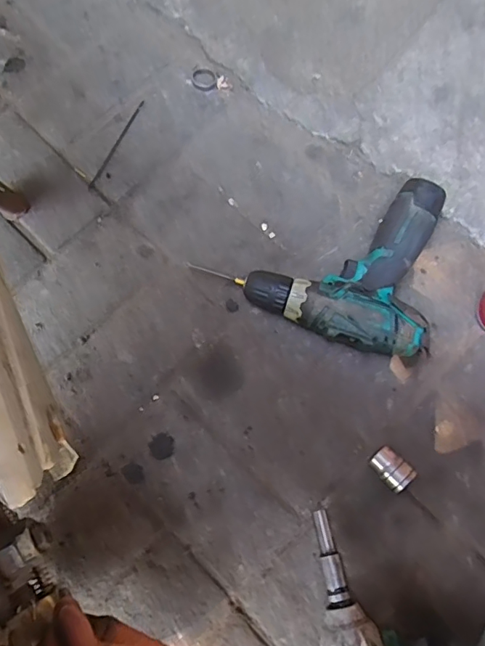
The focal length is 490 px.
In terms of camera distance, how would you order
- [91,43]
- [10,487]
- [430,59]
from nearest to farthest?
[10,487], [430,59], [91,43]

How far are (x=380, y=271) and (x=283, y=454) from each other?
0.215 m

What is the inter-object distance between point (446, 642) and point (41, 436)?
1.439ft

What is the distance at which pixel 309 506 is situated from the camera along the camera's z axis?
493 millimetres

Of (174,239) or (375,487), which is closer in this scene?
(375,487)

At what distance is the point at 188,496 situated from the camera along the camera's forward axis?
0.493 meters

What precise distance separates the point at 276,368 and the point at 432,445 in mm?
178

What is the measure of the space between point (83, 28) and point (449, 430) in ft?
2.199

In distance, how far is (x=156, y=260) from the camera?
1.844 ft

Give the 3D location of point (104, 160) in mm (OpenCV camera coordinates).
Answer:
(-168, -200, 600)

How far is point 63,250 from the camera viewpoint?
56.8cm

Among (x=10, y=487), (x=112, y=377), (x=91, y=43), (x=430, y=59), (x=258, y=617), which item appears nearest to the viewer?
(x=10, y=487)

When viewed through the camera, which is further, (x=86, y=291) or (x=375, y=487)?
(x=86, y=291)

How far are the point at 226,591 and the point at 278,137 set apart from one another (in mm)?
512

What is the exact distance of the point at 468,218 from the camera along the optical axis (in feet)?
1.833

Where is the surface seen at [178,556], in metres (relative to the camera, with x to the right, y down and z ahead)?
(-0.063, 0.230, 0.482)

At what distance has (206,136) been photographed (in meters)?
0.607

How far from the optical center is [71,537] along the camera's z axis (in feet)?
1.593

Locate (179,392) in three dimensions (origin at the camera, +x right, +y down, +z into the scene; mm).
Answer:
(-67, 74, 523)

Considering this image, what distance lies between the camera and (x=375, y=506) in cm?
49.4

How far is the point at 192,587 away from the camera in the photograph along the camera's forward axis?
1.558 feet

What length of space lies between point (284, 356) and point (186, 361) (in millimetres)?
106
